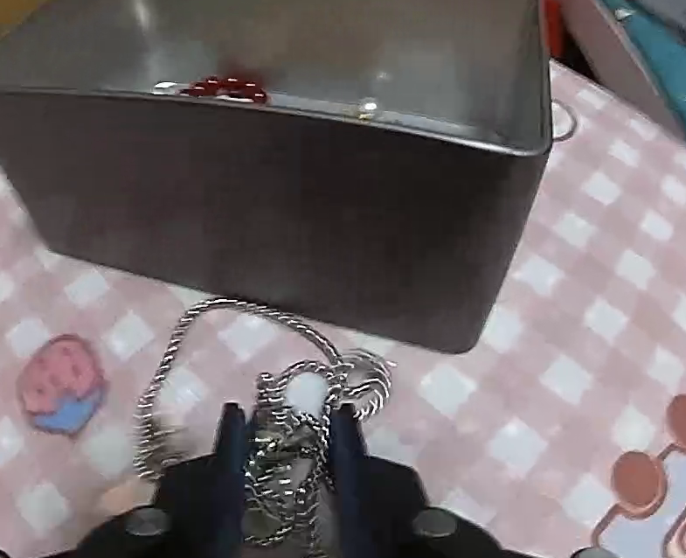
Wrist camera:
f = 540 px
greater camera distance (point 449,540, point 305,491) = Point 305,491
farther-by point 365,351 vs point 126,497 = 2.6 centimetres
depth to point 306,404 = 13.2 centimetres
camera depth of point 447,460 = 12.4 centimetres
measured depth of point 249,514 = 11.5 centimetres
